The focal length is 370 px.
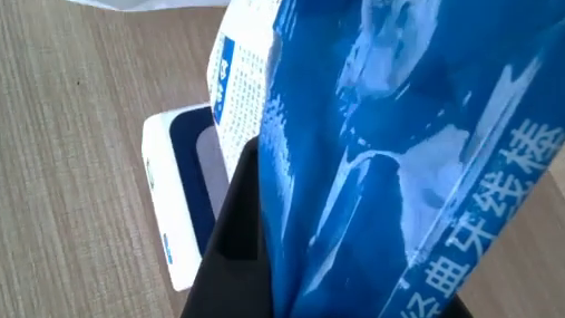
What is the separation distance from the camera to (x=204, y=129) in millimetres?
184

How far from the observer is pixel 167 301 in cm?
20.3

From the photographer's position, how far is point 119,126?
0.751 ft

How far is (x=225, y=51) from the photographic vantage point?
0.397 feet

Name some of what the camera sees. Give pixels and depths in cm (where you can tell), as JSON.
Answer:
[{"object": "blue packet", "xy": [411, 160]}, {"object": "scanner", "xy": [184, 199], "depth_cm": 17.0}]

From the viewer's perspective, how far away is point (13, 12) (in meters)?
0.23

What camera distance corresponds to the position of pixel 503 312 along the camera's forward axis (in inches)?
10.53

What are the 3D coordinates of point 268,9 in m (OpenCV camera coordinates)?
(-0.005, -0.044, 0.108)

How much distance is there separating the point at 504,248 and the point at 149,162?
273 millimetres

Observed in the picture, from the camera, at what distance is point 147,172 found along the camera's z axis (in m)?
0.21

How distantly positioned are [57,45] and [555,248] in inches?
16.21

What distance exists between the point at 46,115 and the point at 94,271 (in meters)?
0.10

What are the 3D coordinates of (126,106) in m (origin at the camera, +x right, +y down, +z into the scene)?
(-0.104, -0.035, 0.235)

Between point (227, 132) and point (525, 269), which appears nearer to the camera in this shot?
point (227, 132)

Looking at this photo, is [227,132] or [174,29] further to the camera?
[174,29]

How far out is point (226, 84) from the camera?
12.0 cm

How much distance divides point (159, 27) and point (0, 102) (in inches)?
4.55

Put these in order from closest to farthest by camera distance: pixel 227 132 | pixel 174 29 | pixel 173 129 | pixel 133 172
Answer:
pixel 227 132 → pixel 173 129 → pixel 133 172 → pixel 174 29
